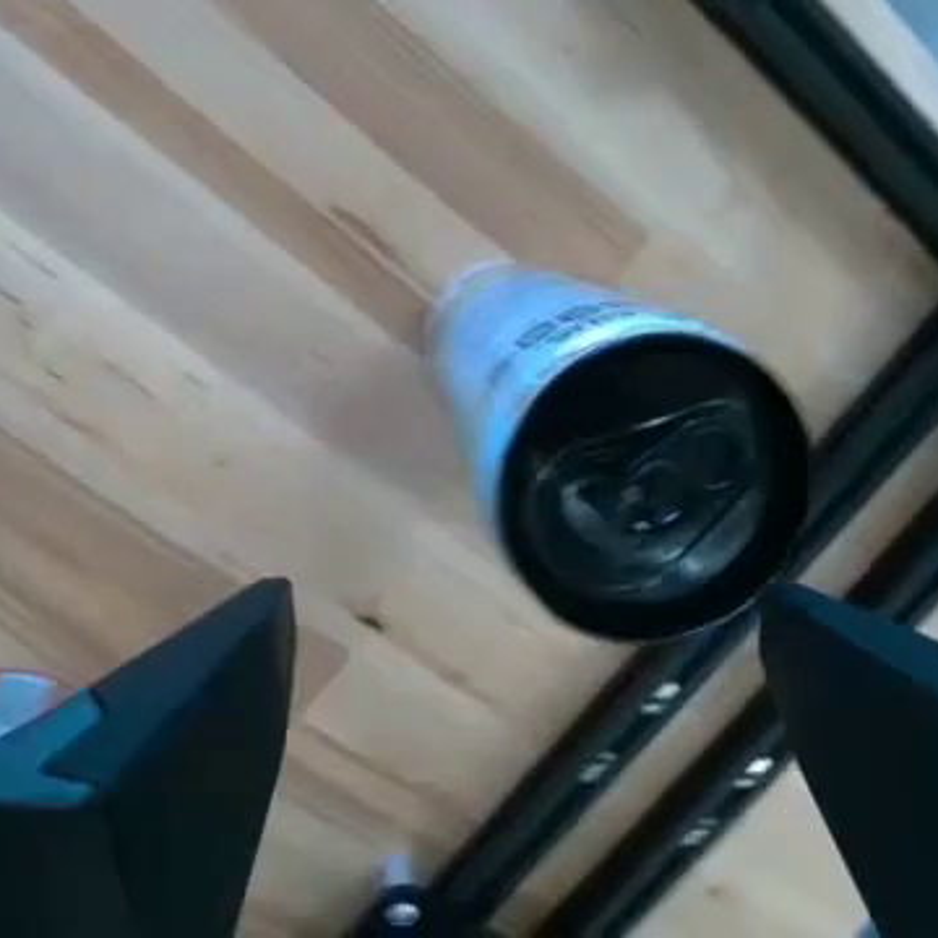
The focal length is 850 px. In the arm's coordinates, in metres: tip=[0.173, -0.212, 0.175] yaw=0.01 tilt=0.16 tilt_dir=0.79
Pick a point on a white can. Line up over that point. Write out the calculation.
White can: at (624, 470)
Going straight down, the gripper lands at: (510, 537)
Offset right in the image ≈ 0.019 m
Offset up in the image ≈ 0.011 m
Image right, in the arm's axes = (cos(yaw), sin(yaw)) = (cos(0.01), sin(0.01)) = (1.000, 0.010)
Image up, in the arm's axes = (-sin(yaw), cos(yaw)) = (-0.010, 1.000)
Move = offset right × image right + offset up × image up = 0.019 × (1.000, 0.010) + 0.011 × (-0.010, 1.000) = (0.019, 0.011) m
Target = tip + move = (0.173, -0.212) + (0.019, 0.011) = (0.192, -0.201) m
Length of the move = √(0.019² + 0.011²) = 0.022 m
Lined up already (within 0.02 m)? 0.022 ≥ 0.02, so no
